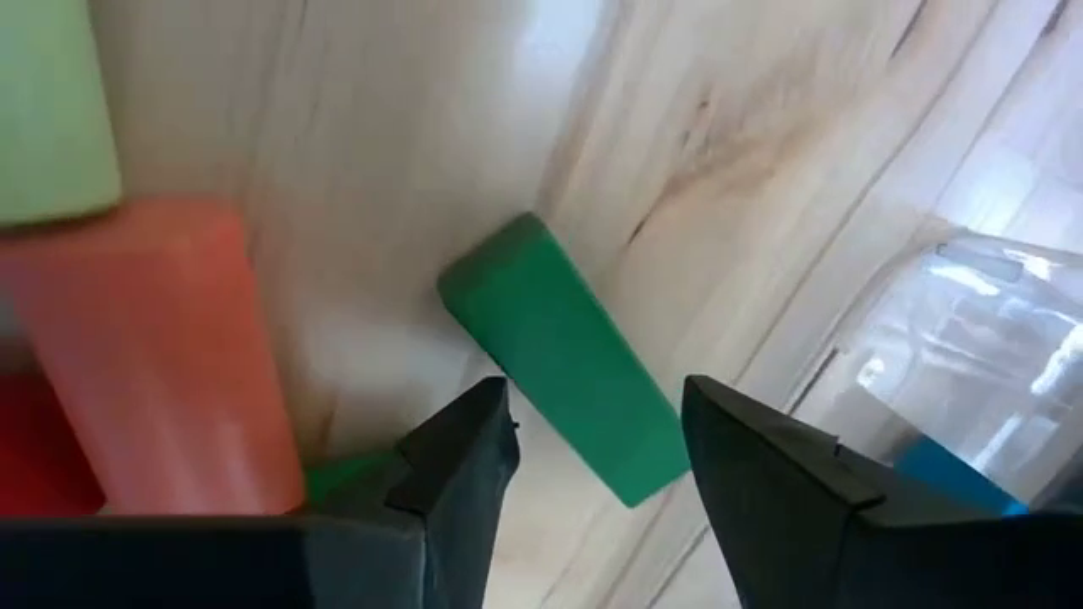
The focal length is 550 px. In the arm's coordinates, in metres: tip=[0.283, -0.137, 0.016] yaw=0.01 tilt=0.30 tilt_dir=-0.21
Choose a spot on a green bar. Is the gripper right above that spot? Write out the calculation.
Green bar: at (567, 359)
Spot straight below the gripper: (595, 387)
Gap right in the image ≈ -0.006 m
Gap up in the image ≈ 0.007 m
Image right, in the arm's axes = (cos(yaw), sin(yaw)) = (cos(0.01), sin(0.01)) = (1.000, 0.010)
Image up, in the arm's axes = (-sin(yaw), cos(yaw)) = (-0.010, 1.000)
Move = gap right · image right + gap up · image up = -0.006 · (1.000, 0.010) + 0.007 · (-0.010, 1.000) = (-0.006, 0.007) m
Goal = tip + move = (0.283, -0.137) + (-0.006, 0.007) = (0.277, -0.130) m
Distance to move = √((-0.006)² + 0.007²) = 0.009 m
Lined up (within 0.02 m)? 0.009 < 0.02, so yes
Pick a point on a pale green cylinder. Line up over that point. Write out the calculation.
Pale green cylinder: at (49, 110)
Spot straight below the gripper: (595, 387)
Gap right in the image ≈ -0.075 m
Gap up in the image ≈ 0.056 m
Image right, in the arm's axes = (cos(yaw), sin(yaw)) = (cos(0.01), sin(0.01)) = (1.000, 0.010)
Image up, in the arm's axes = (-sin(yaw), cos(yaw)) = (-0.010, 1.000)
Move = gap right · image right + gap up · image up = -0.075 · (1.000, 0.010) + 0.056 · (-0.010, 1.000) = (-0.076, 0.055) m
Goal = tip + move = (0.283, -0.137) + (-0.076, 0.055) = (0.207, -0.082) m
Distance to move = √((-0.076)² + 0.055²) = 0.094 m
Already lined up (within 0.02 m)? 0.094 ≥ 0.02, so no
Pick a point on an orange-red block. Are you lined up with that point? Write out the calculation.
Orange-red block: at (161, 345)
Spot straight below the gripper: (595, 387)
Gap right in the image ≈ -0.070 m
Gap up in the image ≈ 0.024 m
Image right, in the arm's axes = (cos(yaw), sin(yaw)) = (cos(0.01), sin(0.01)) = (1.000, 0.010)
Image up, in the arm's axes = (-sin(yaw), cos(yaw)) = (-0.010, 1.000)
Move = gap right · image right + gap up · image up = -0.070 · (1.000, 0.010) + 0.024 · (-0.010, 1.000) = (-0.070, 0.023) m
Goal = tip + move = (0.283, -0.137) + (-0.070, 0.023) = (0.213, -0.114) m
Distance to move = √((-0.070)² + 0.023²) = 0.074 m
Lined up (within 0.02 m)? 0.074 ≥ 0.02, so no
